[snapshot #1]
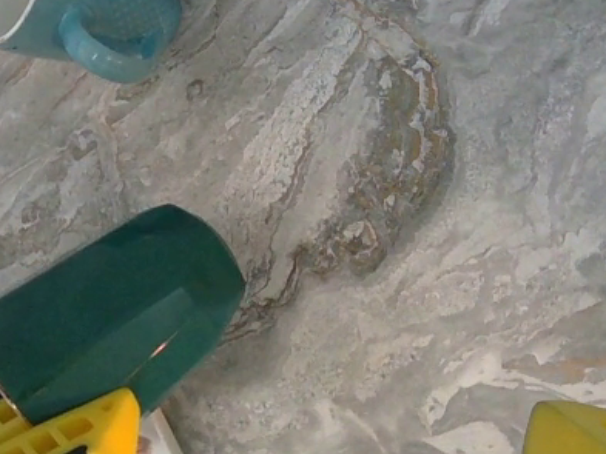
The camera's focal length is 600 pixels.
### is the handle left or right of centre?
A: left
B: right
A

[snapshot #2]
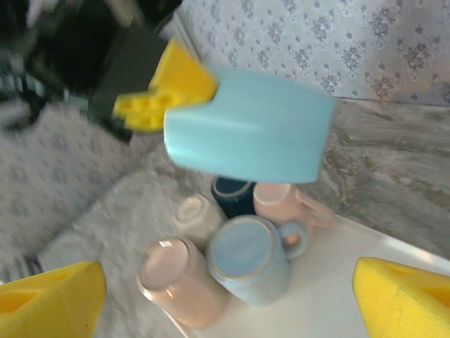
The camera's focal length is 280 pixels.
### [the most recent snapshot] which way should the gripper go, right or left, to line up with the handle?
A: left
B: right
B

